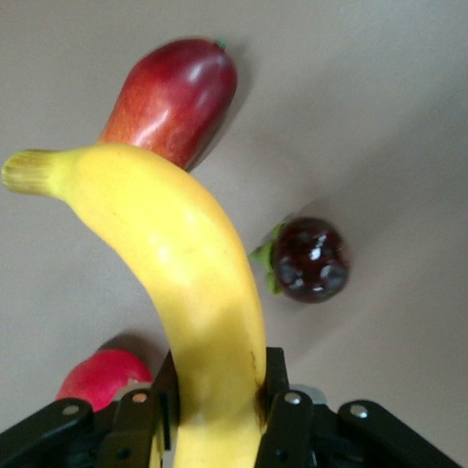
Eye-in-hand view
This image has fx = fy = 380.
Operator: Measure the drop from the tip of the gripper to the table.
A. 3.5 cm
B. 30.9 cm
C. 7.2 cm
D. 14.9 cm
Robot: D.
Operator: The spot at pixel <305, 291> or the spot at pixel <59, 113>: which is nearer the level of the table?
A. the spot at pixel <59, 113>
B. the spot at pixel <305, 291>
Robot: A.
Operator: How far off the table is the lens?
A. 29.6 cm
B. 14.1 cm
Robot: A.
